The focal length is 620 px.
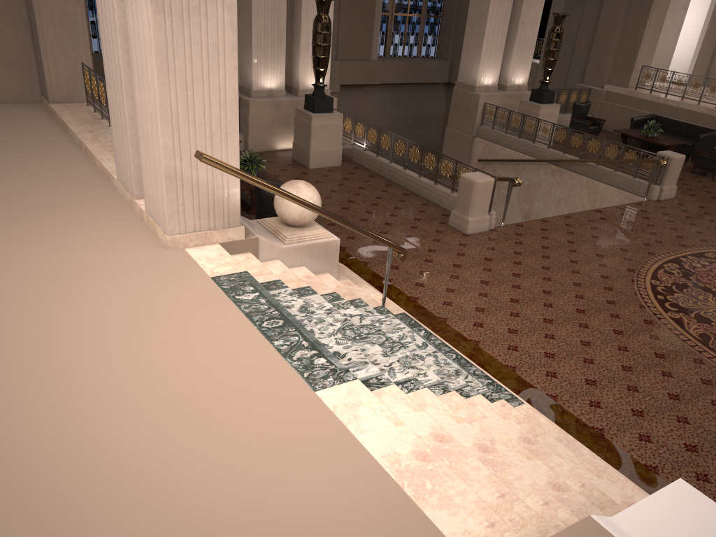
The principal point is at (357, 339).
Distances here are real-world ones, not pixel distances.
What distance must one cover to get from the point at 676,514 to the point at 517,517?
0.95 metres

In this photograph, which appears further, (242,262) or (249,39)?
(249,39)

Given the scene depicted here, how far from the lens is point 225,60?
16.6 feet

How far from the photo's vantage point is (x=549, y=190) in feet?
44.3

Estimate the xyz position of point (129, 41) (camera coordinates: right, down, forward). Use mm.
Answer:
(-1944, -2527, 5230)

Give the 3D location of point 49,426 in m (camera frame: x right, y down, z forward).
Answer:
(-1.72, 0.49, 3.43)

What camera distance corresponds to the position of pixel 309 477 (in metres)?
3.26

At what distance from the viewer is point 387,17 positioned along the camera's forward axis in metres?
20.6

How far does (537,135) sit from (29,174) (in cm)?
1116

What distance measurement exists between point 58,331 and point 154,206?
1.86 m

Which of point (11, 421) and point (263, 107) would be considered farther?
point (263, 107)

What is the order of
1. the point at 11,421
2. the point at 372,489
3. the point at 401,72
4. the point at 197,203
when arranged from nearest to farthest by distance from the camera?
the point at 372,489 < the point at 11,421 < the point at 197,203 < the point at 401,72

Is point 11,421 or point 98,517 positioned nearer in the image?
point 98,517

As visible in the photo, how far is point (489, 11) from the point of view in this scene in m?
13.9

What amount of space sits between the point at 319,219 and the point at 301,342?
5.22 m

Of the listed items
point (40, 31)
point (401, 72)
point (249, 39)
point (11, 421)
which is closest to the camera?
point (11, 421)

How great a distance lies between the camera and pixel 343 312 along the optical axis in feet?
18.5

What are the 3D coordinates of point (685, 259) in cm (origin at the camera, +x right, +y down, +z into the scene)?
(486, -118, 914)

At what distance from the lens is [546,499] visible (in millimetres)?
3643

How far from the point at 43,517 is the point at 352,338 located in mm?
2710

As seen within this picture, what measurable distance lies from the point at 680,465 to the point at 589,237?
17.4ft

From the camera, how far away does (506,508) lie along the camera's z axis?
133 inches

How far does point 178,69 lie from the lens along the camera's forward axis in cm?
491
